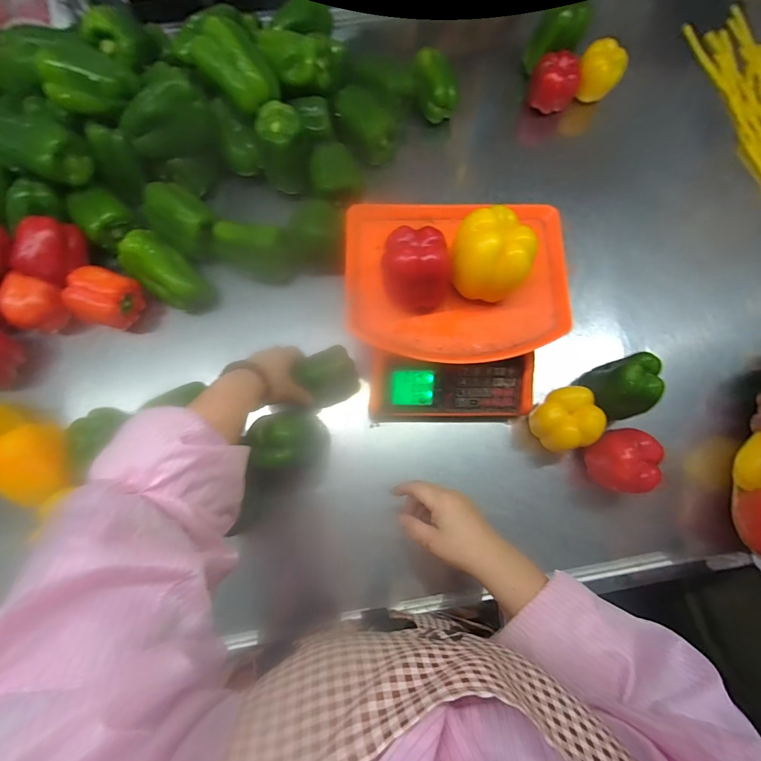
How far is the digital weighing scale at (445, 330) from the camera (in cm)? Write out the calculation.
Endpoints: (345, 315), (573, 315)
Real size ≈ 32.1 cm
Size in pixels = 573 - 345 = 228 px
Focal length ≈ 380 px
Distance = focal length * real size / size in pixels = 380 * 32.1 / 228 = 53.5 cm
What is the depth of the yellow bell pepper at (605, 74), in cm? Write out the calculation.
Endpoints: (624, 48), (576, 99)
Real size ≈ 12.1 cm
Size in pixels = sqrt((624 - 576)^2 + (99 - 48)^2) = 70 px
Distance = focal length * real size / size in pixels = 380 * 12.1 / 70 = 65.7 cm
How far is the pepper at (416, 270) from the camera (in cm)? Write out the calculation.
Endpoints: (421, 227), (420, 314)
Real size ≈ 10.5 cm
Size in pixels = sqrt((421 - 420)^2 + (314 - 227)^2) = 87 px
Distance = focal length * real size / size in pixels = 380 * 10.5 / 87 = 45.9 cm
